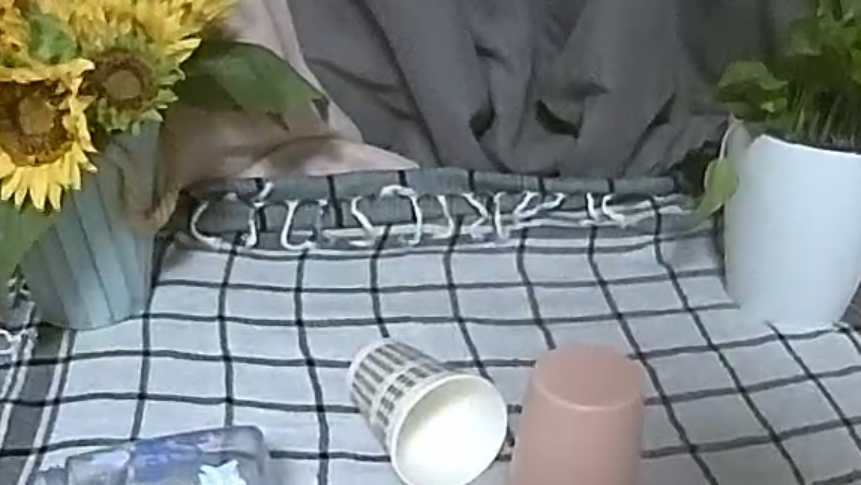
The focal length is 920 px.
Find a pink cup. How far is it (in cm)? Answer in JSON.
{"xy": [572, 460], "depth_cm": 43.0}
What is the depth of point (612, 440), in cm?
42.4
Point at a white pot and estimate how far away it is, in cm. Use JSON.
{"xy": [806, 209], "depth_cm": 58.7}
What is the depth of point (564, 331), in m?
0.659
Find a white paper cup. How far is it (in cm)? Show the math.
Pixel: (440, 419)
Opposite edges: (387, 337), (476, 478)
Apparent span = sqrt((476 - 387)**2 + (478 - 337)**2) = 167 px
Actual span ~ 10.0 cm
Depth = focal length * actual span / apparent span = 920 * 10.0 / 167 = 55.1 cm
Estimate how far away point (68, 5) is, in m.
0.581
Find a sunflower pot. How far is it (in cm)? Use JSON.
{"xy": [89, 271], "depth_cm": 66.9}
